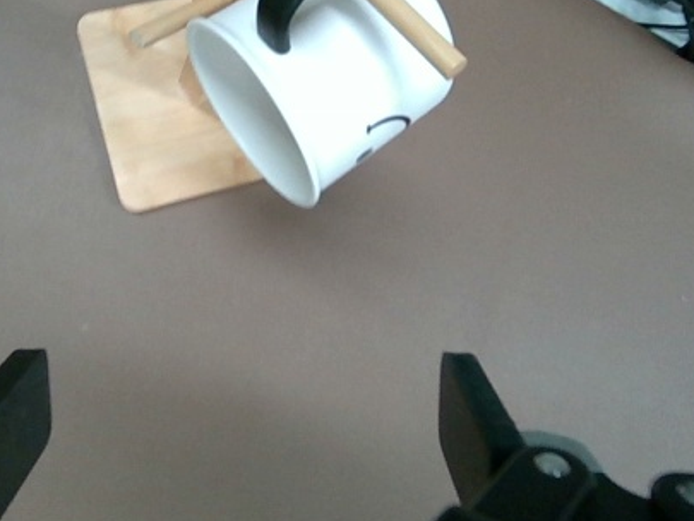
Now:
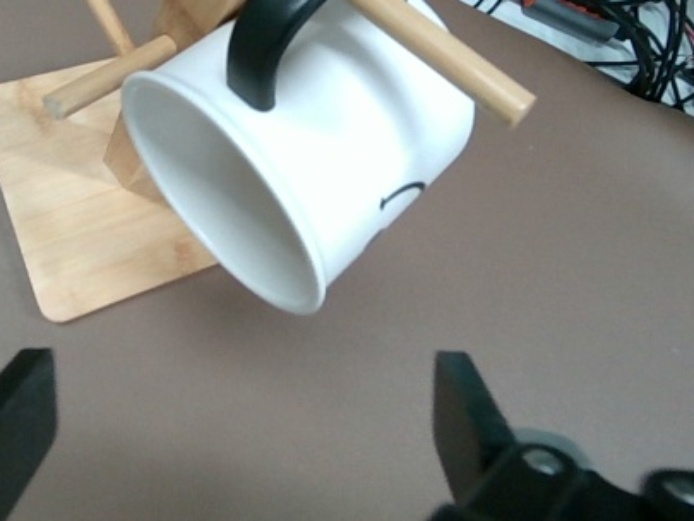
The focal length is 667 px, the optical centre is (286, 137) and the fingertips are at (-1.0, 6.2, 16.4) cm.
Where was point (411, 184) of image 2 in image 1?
[394, 116]
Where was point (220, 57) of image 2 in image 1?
[252, 12]
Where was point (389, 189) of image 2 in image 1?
[375, 119]
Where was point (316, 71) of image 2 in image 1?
[324, 26]
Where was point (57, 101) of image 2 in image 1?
[139, 35]
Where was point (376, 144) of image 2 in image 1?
[367, 85]
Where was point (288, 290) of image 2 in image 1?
[298, 189]
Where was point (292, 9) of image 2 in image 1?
out of view
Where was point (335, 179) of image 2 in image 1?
[331, 108]
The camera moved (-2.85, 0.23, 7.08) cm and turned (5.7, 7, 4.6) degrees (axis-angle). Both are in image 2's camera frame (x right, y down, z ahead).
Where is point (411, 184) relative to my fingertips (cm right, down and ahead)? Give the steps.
In image 1: (394, 116)
Lens distortion: small
Without the rotation = (394, 116) rotated by (-5.7, -7, -4.6) degrees = (312, 177)
Disparity in x = 312 − 411 = -99 px
Pixels from centre = 312 − 286 = 26 px
Depth = (focal length × move right − pixels from centre × move ahead) ÷ disparity = (667 × (-2.85) − 26 × 7.08) ÷ (-99) = (-1900.95 − 184.08) ÷ (-99) = -2085.03 ÷ (-99) = 21.1 cm
Right of the camera = (x − centre x) × depth ÷ focal length = (411 − 286) × 21.1 ÷ 667 = 4.0 cm
Down from the camera = (y − centre y) × depth ÷ focal length = (184 − 137) × 21.1 ÷ 667 = 1.5 cm
Offset = (right, down, depth) − fingertips = (4.0, 1.5, 21.1) − (-1.0, 6.2, 16.4) = (5.0, -4.7, 4.7) cm
Is that point where the fingertips would close? no
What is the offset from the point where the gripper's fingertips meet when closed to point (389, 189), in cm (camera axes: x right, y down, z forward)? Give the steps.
In image 1: (375, 119)
Lens distortion: small
Without the rotation = (375, 119) rotated by (-5.7, -7, -4.6) degrees = (294, 182)
Disparity in x = 294 − 389 = -95 px
Pixels from centre = 294 − 286 = 8 px
Depth = (focal length × move right − pixels from centre × move ahead) ÷ disparity = (667 × (-2.85) − 8 × 7.08) ÷ (-95) = (-1900.95 − 56.64) ÷ (-95) = -1957.59 ÷ (-95) = 20.6 cm
Right of the camera = (x − centre x) × depth ÷ focal length = (389 − 286) × 20.6 ÷ 667 = 3.2 cm
Down from the camera = (y − centre y) × depth ÷ focal length = (189 − 137) × 20.6 ÷ 667 = 1.6 cm
Offset = (right, down, depth) − fingertips = (3.2, 1.6, 20.6) − (-1.0, 6.2, 16.4) = (4.2, -4.6, 4.2) cm
Is that point where the fingertips would close? no
